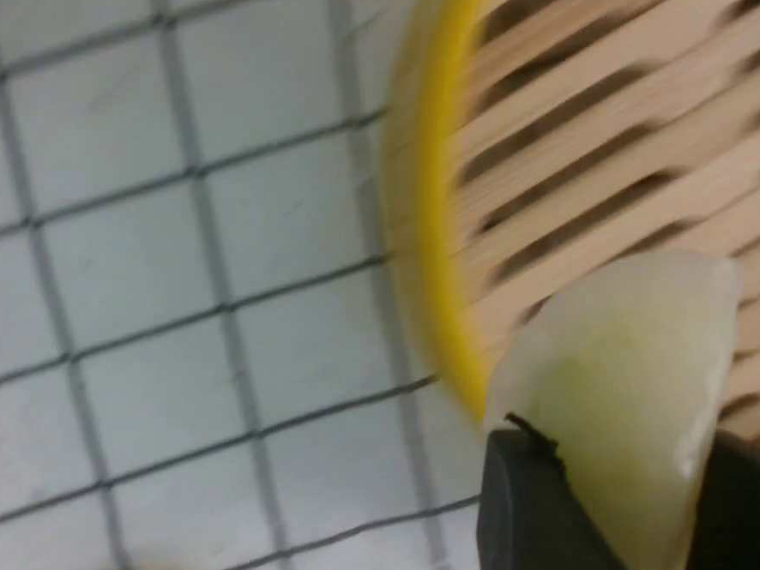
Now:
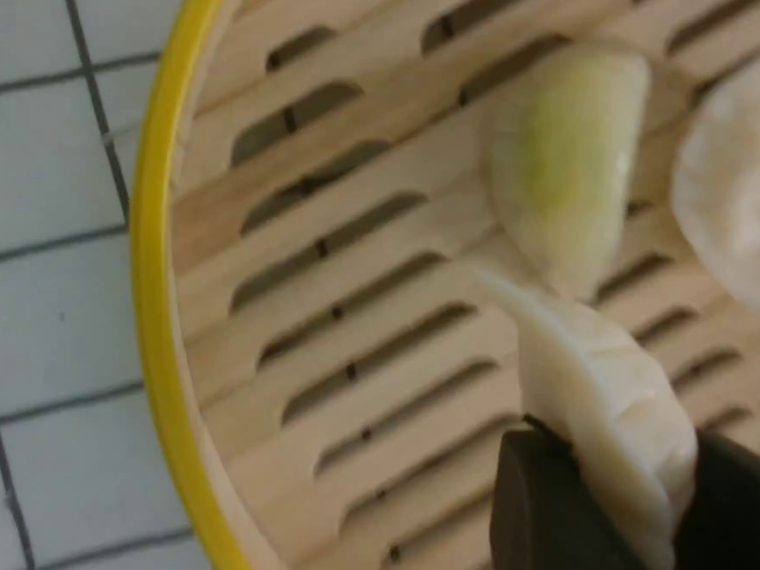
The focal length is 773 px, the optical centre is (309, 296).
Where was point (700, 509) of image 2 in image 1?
on the gripper
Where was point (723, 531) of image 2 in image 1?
on the gripper
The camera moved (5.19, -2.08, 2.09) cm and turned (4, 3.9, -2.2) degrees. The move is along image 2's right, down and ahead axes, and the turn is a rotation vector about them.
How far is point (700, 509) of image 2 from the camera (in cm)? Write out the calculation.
Same point in image 1: it moves with the camera, so can't triangulate
Depth by eye: about 9.9 cm
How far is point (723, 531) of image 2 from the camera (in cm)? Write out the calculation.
Same point in image 1: it moves with the camera, so can't triangulate
Depth by eye: about 9.8 cm
